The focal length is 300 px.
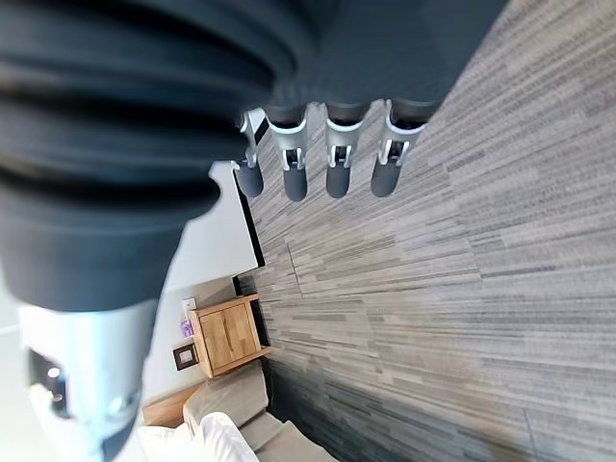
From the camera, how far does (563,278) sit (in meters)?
0.59

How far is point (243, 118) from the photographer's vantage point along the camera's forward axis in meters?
0.08

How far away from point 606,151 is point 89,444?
74.4 centimetres

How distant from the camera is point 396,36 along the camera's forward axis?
2.84 inches

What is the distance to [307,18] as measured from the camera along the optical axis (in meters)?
0.06

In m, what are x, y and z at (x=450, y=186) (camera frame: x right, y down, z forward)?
(0.374, -0.141, 0.723)

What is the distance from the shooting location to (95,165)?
0.06m

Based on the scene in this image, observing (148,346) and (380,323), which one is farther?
(380,323)

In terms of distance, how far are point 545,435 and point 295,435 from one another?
27.47 inches

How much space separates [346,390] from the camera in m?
1.24

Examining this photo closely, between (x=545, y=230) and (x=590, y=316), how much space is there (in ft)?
0.58

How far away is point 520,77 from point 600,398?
63.8 cm

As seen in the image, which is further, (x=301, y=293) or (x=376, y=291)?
(x=301, y=293)

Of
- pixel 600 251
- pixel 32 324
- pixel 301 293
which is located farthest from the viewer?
pixel 301 293

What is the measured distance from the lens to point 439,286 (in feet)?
2.67

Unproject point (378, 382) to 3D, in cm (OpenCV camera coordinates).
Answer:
(30.2, 48.5, 107.8)

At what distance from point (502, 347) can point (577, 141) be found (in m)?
0.46

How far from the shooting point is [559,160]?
549 millimetres

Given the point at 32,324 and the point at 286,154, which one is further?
the point at 286,154

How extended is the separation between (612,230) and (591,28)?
335 millimetres

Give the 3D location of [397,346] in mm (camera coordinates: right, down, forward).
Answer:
(335, 325, 983)

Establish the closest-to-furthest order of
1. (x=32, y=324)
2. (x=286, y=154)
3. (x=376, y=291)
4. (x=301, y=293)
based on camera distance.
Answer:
(x=32, y=324), (x=286, y=154), (x=376, y=291), (x=301, y=293)

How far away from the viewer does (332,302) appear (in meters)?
1.21
